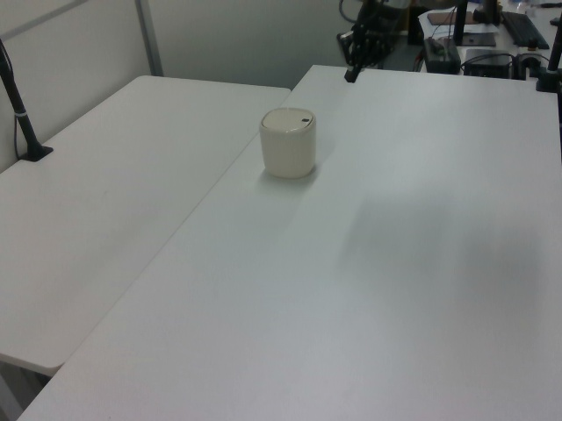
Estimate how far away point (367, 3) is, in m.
1.001
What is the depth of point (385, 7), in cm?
100.0
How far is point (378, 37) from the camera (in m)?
1.048
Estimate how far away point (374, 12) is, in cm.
98.9
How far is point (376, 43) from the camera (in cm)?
104.8
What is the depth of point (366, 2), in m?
1.001
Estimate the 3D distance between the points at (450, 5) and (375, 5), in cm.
16.6
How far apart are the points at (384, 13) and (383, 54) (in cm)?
11.0
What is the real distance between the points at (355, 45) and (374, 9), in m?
0.084
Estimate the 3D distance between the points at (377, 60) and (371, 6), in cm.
12.8
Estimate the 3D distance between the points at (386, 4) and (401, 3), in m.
0.027
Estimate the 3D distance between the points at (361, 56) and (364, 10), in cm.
9.2
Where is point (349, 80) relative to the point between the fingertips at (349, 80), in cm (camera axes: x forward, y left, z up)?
-1.0, 0.3, -0.3
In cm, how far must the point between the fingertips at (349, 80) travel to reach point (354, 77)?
1.4
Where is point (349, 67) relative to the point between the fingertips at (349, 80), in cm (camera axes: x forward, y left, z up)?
-2.4, 0.5, 2.1
